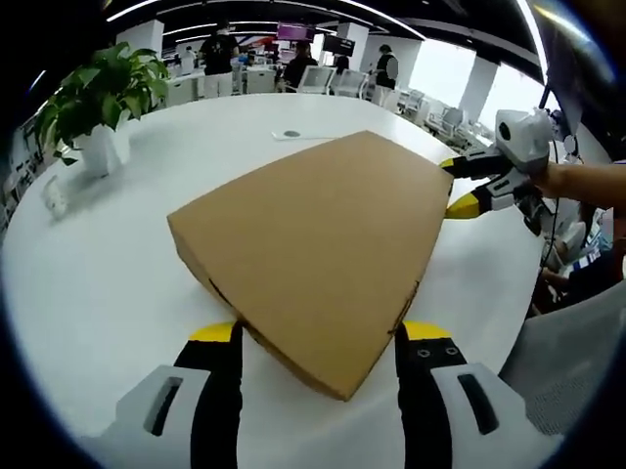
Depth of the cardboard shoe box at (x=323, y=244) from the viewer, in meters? 0.116 meters
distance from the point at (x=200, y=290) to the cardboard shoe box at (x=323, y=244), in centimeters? 14.3 centimeters
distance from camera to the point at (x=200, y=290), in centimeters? 17.4 centimeters
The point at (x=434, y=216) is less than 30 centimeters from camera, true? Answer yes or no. yes
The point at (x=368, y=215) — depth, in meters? 0.139 meters
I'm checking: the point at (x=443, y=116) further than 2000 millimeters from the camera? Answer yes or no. yes
